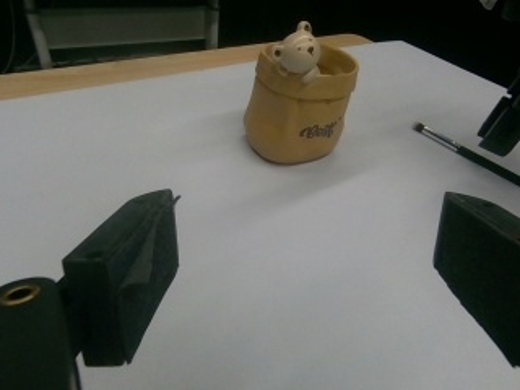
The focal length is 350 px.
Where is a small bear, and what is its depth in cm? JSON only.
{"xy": [296, 51], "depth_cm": 22.7}
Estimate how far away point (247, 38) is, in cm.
171.1
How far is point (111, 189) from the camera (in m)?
0.245
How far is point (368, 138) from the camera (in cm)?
34.5
